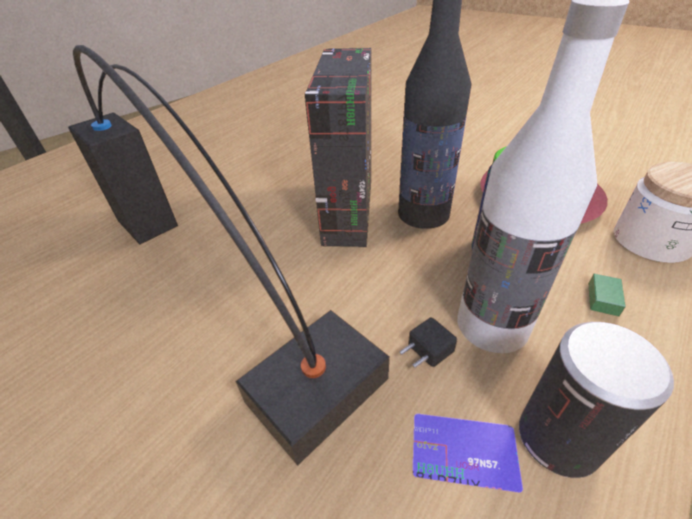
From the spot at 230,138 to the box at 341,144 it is 44.2 cm.
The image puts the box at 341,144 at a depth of 44.1 cm.
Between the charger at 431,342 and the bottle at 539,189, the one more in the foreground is the bottle.
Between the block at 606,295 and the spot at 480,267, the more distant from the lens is the block at 606,295.
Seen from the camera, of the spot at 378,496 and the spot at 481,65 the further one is the spot at 481,65.
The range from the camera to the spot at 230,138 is 80.2 cm.
